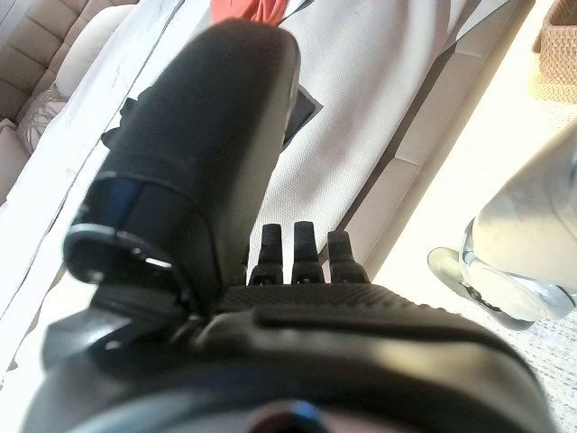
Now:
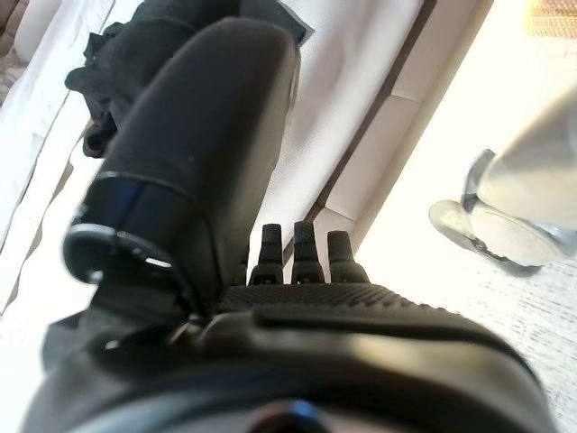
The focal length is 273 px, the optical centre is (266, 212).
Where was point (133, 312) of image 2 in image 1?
on the gripper
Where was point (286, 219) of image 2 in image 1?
hidden
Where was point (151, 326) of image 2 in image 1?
on the gripper
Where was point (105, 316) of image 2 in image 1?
on the gripper
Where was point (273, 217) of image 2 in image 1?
hidden
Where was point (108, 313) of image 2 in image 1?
on the gripper
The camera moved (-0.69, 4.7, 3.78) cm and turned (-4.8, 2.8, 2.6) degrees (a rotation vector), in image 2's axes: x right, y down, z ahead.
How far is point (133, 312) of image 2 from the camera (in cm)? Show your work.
Match in image 1: it moves with the camera, so can't triangulate
Estimated depth ≈ 5.3 cm
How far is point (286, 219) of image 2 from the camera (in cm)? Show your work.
Match in image 1: hidden, so can't triangulate
Estimated depth ≈ 50.7 cm
